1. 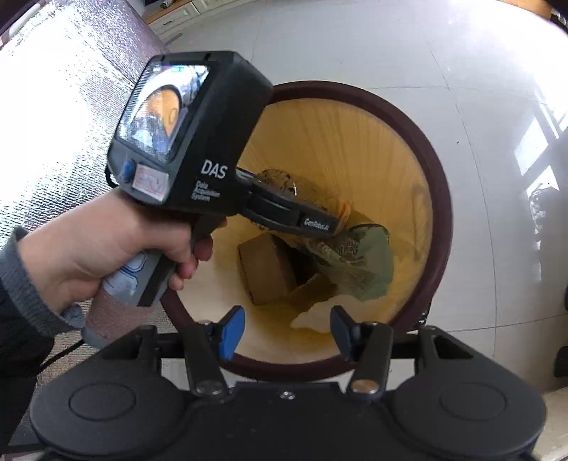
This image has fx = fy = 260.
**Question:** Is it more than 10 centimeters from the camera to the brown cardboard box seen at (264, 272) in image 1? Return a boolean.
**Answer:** True

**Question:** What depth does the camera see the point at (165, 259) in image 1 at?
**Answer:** 14.1 centimeters

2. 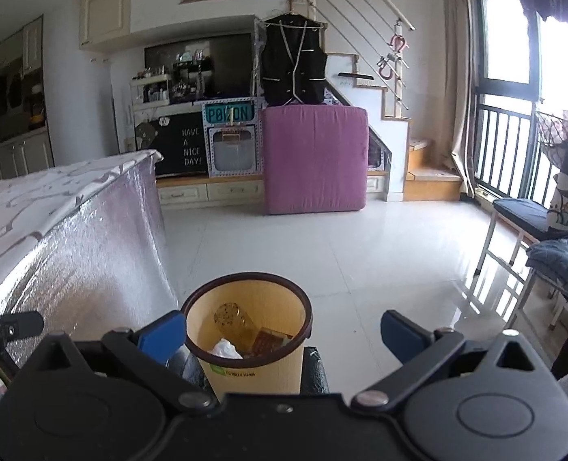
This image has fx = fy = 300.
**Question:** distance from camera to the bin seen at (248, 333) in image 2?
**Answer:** 61.4 centimeters

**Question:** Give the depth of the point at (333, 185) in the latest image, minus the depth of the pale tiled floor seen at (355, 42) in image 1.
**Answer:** 123.7 centimeters

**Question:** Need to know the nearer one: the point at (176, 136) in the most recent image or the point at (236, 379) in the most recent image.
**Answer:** The point at (236, 379) in the most recent image

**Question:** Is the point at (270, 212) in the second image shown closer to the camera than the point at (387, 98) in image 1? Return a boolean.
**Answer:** False

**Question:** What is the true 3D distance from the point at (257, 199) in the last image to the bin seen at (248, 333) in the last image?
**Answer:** 178.5 centimeters

